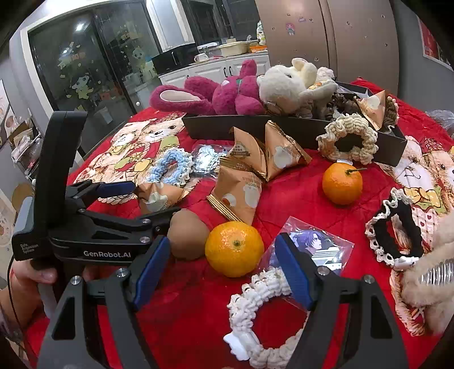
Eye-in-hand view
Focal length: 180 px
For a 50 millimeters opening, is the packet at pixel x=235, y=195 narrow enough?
Yes.
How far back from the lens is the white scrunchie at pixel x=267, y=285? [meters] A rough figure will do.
0.09 meters.
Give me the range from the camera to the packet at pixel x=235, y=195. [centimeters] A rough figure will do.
14 centimeters.
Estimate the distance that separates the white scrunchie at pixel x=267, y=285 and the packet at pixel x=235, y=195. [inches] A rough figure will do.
3 inches.
